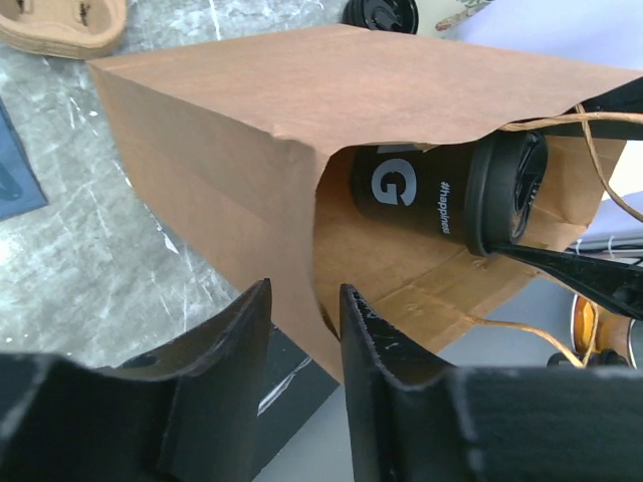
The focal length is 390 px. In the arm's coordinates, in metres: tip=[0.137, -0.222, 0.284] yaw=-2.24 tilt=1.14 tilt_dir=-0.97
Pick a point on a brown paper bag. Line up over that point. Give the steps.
Brown paper bag: pixel (228, 128)
Going straight down, the gripper lands at: (301, 290)
Gap right in the image ≈ -0.031 m
Gap up in the image ≈ 0.060 m
Image right, in the arm's axes = (cos(yaw), sin(yaw)) = (cos(-2.24), sin(-2.24)) = (-0.620, -0.784)
Image up, in the arm's axes = (-sin(yaw), cos(yaw)) = (0.784, -0.620)
Move = gap right · image right + gap up · image up = -0.031 · (-0.620, -0.784) + 0.060 · (0.784, -0.620) = (0.066, -0.013) m
New position = tip + move = (0.137, -0.222) + (0.066, -0.013) = (0.203, -0.235) m
Distance to move = √(0.066² + (-0.013)²) = 0.067 m
Already lined up (within 0.02 m)? 0.067 ≥ 0.02, so no
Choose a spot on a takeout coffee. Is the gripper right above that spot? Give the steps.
Takeout coffee: pixel (469, 193)
Going straight down, the gripper lands at: (301, 290)
Gap right in the image ≈ 0.095 m
Gap up in the image ≈ 0.054 m
Image right, in the arm's axes = (cos(yaw), sin(yaw)) = (cos(-2.24), sin(-2.24)) = (-0.620, -0.784)
Image up, in the arm's axes = (-sin(yaw), cos(yaw)) = (0.784, -0.620)
Move = gap right · image right + gap up · image up = 0.095 · (-0.620, -0.784) + 0.054 · (0.784, -0.620) = (-0.017, -0.108) m
New position = tip + move = (0.137, -0.222) + (-0.017, -0.108) = (0.120, -0.330) m
Distance to move = √((-0.017)² + (-0.108)²) = 0.109 m
Lined up (within 0.02 m)? 0.109 ≥ 0.02, so no
